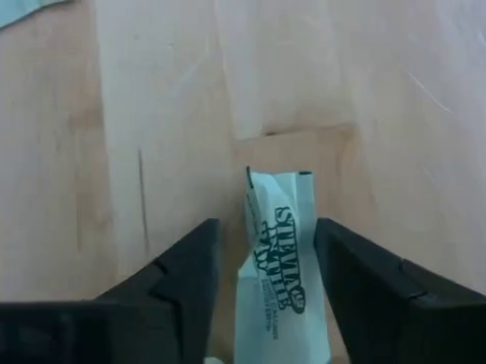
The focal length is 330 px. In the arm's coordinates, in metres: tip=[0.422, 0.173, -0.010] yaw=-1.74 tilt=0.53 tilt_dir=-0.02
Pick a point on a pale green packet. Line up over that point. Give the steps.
Pale green packet: pixel (280, 325)
Going straight down, the gripper lands at: (275, 236)
Error right in the picture ~ 0.001 m
Error up in the picture ~ -0.024 m
Picture right, in the arm's axes = (cos(yaw), sin(yaw)) = (cos(-1.74), sin(-1.74)) = (-0.168, -0.986)
Picture up, in the arm's axes = (-sin(yaw), cos(yaw)) = (0.986, -0.168)
Move = error right * picture right + error up * picture up = 0.001 * (-0.168, -0.986) + (-0.024) * (0.986, -0.168) = (-0.024, 0.003) m
Target = tip + move = (0.422, 0.173) + (-0.024, 0.003) = (0.398, 0.176) m
Distance to move = sqrt((-0.024)**2 + 0.003**2) = 0.024 m
Lined up before moving (within 0.02 m)? 0.024 >= 0.02, so no
